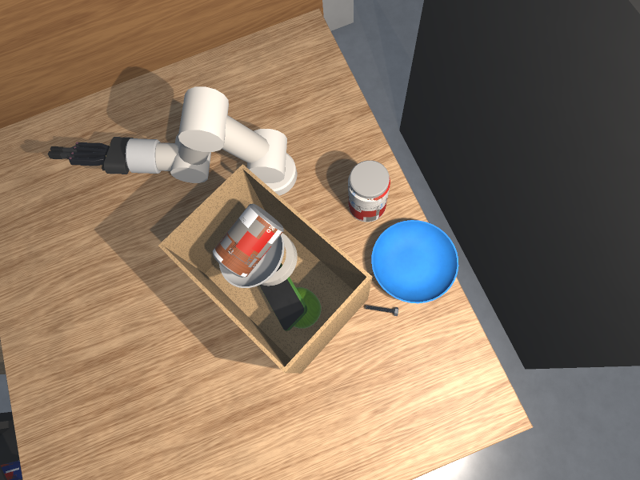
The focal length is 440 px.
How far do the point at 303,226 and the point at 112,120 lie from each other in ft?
2.083

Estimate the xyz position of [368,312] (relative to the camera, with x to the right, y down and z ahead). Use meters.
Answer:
(0.099, 0.148, 0.894)

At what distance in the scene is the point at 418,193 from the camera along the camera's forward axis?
6.119ft

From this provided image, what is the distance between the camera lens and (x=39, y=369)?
0.909m

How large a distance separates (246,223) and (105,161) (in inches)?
16.00

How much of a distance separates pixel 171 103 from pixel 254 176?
1.525 feet

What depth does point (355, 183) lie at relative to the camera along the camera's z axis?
82.5 centimetres

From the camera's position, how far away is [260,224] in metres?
0.713

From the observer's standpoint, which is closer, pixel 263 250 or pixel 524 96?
pixel 263 250

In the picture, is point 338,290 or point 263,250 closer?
point 263,250

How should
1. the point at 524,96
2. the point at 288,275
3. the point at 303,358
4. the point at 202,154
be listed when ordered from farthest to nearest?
1. the point at 524,96
2. the point at 202,154
3. the point at 288,275
4. the point at 303,358

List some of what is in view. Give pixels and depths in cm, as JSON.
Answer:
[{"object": "jar", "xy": [368, 190], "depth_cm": 81.9}, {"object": "bowl", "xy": [414, 262], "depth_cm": 91.4}, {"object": "can", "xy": [247, 241], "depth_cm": 71.7}]

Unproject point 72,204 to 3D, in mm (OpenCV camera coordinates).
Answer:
(-575, -83, 1016)

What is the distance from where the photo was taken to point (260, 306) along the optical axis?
91.1cm

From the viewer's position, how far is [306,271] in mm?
926

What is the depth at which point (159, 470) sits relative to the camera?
2.740 ft

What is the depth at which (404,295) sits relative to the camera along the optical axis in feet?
2.886

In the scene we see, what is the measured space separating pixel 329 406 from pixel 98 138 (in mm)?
823
